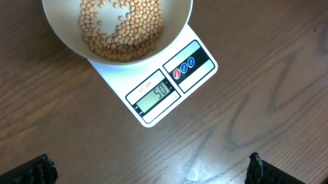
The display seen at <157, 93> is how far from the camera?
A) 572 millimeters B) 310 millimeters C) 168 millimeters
B
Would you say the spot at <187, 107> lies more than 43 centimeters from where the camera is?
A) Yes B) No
B
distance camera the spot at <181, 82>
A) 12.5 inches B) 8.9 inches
A
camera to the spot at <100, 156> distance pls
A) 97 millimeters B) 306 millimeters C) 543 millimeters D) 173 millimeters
B
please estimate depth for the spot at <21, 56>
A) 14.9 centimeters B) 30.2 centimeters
B
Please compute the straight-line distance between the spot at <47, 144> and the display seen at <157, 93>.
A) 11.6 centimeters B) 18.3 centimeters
B
